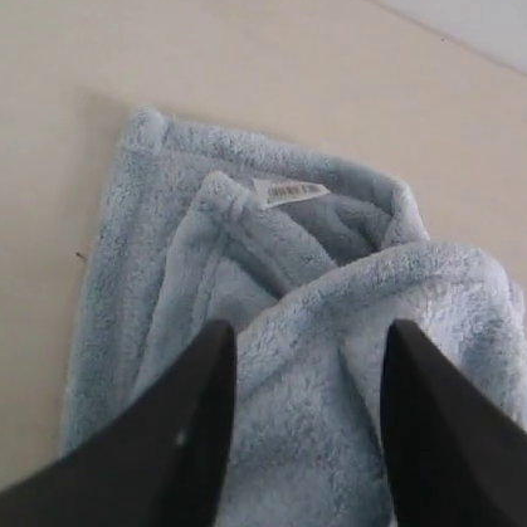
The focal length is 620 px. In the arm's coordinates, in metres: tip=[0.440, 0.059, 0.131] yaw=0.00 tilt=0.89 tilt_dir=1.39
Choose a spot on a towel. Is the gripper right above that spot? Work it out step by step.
Towel: at (289, 243)
Spot straight below the gripper: (227, 454)
Error right in the image ≈ 0.018 m
Error up in the image ≈ 0.082 m
Image right, in the arm's axes = (cos(yaw), sin(yaw)) = (cos(0.00), sin(0.00)) = (1.000, 0.000)
Image up, in the arm's axes = (-sin(yaw), cos(yaw)) = (0.000, 1.000)
Move = error right * image right + error up * image up = 0.018 * (1.000, 0.000) + 0.082 * (0.000, 1.000) = (0.018, 0.082) m
New position = tip + move = (0.440, 0.059) + (0.018, 0.082) = (0.458, 0.141) m
Length of the move = sqrt(0.018^2 + 0.082^2) = 0.084 m
Lined up (within 0.02 m)? 0.084 >= 0.02, so no
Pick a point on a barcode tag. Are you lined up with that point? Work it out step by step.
Barcode tag: at (273, 194)
Spot straight below the gripper: (227, 454)
Error right in the image ≈ 0.011 m
Error up in the image ≈ 0.112 m
Image right, in the arm's axes = (cos(yaw), sin(yaw)) = (cos(0.00), sin(0.00)) = (1.000, 0.000)
Image up, in the arm's axes = (-sin(yaw), cos(yaw)) = (0.000, 1.000)
Move = error right * image right + error up * image up = 0.011 * (1.000, 0.000) + 0.112 * (0.000, 1.000) = (0.011, 0.112) m
New position = tip + move = (0.440, 0.059) + (0.011, 0.112) = (0.451, 0.171) m
Length of the move = sqrt(0.011^2 + 0.112^2) = 0.113 m
Lined up (within 0.02 m)? 0.113 >= 0.02, so no
